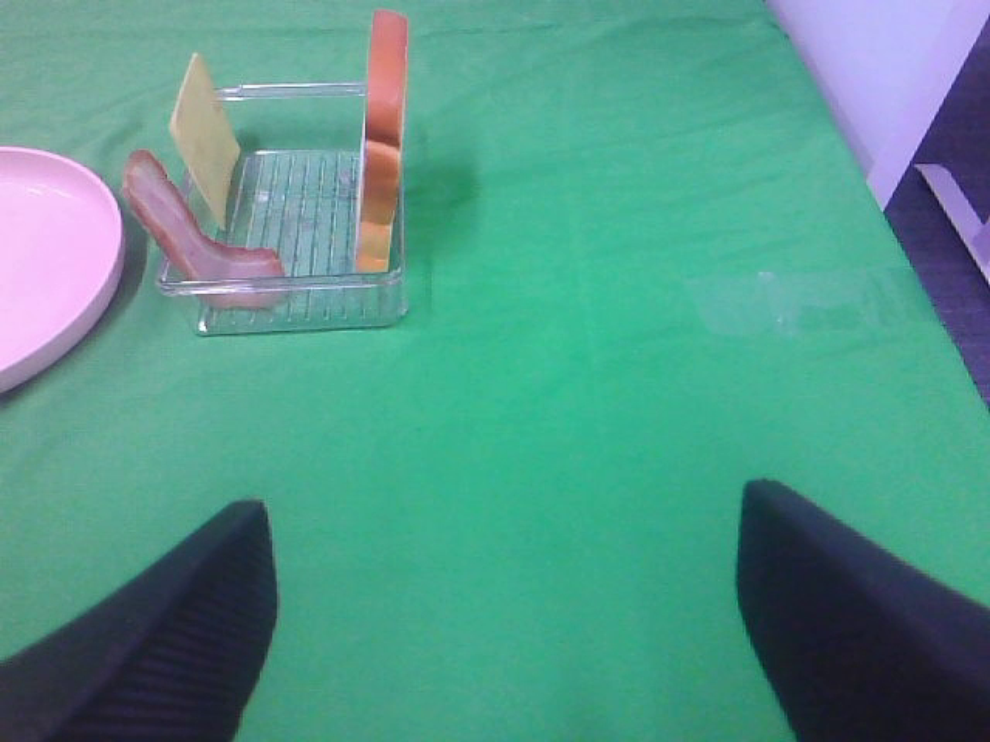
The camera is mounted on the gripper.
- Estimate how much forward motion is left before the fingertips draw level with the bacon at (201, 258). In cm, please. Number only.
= 33.6
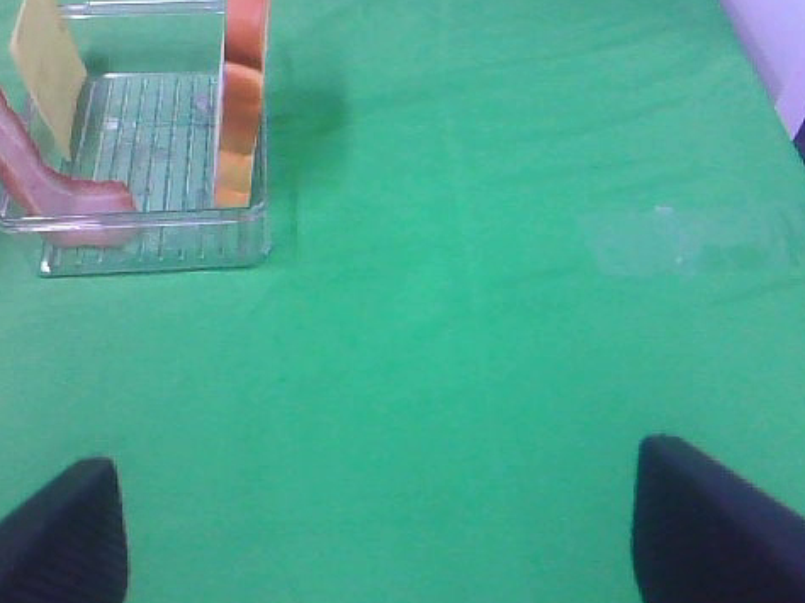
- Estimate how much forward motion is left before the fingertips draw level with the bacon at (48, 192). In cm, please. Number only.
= 33.8
